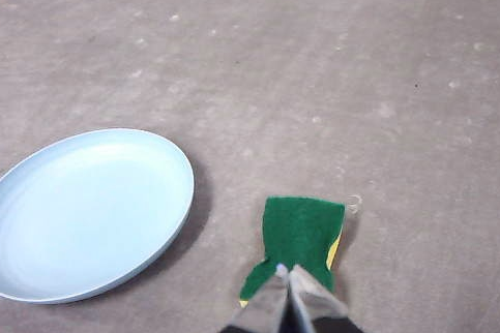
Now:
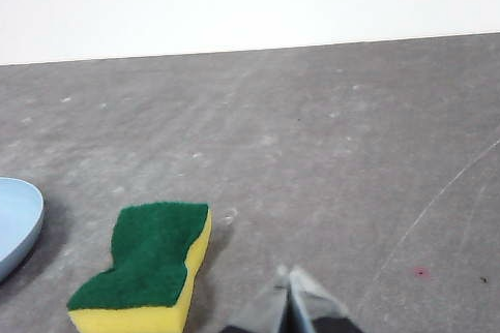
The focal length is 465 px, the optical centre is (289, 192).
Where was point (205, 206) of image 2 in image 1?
[342, 207]
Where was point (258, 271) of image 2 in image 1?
[386, 272]
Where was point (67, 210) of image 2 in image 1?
[205, 170]
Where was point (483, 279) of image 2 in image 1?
out of view
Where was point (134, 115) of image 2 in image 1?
[246, 52]
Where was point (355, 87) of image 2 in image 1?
[476, 46]
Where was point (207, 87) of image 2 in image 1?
[317, 21]
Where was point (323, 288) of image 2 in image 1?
[446, 301]
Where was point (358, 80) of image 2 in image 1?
[480, 36]
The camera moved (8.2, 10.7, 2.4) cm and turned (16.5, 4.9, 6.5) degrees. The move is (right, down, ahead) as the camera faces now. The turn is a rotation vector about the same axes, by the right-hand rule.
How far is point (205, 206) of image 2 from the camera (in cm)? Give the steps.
Match in image 1: (342, 207)
Lens distortion: small
Without the rotation = (342, 207) rotated by (-16.5, -4.9, -6.5) degrees = (313, 341)
Disparity in y = 341 - 206 = 135 px
Pixels from centre = 341 - 192 = 149 px
Depth = (focal length * move down - pixels from centre * move ahead) / disparity = (465 * 10.7 - 149 * 2.4) / 135 = (4975.5 - 357.6) / 135 = 4617.9 / 135 = 34.2 cm
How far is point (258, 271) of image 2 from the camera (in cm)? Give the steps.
Match in image 1: (386, 272)
Lens distortion: small
Without the rotation = (386, 272) rotated by (-16.5, -4.9, -6.5) degrees = (369, 408)
Disparity in y = 408 - 271 = 137 px
Pixels from centre = 408 - 192 = 216 px
Depth = (focal length * move down - pixels from centre * move ahead) / disparity = (465 * 10.7 - 216 * 2.4) / 137 = (4975.5 - 518.4) / 137 = 4457.1 / 137 = 32.5 cm
